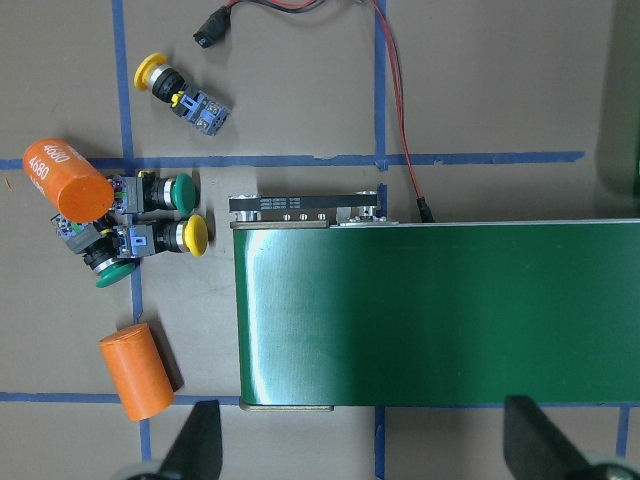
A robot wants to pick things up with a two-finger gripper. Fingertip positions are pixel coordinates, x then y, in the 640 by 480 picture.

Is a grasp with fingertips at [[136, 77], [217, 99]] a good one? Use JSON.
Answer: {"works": false, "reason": "finger_hits_object"}

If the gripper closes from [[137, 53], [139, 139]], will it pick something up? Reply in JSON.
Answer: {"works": false, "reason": "slips"}

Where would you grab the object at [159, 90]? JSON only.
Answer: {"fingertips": [[170, 121], [202, 76]]}

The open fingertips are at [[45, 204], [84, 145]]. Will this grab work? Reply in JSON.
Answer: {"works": true}

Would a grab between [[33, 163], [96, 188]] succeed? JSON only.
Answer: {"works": false, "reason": "too_narrow"}

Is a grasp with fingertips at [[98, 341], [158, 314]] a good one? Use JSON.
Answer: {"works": true}

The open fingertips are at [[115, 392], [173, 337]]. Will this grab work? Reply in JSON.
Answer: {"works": true}

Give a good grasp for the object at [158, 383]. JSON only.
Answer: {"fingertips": [[101, 372], [183, 346]]}

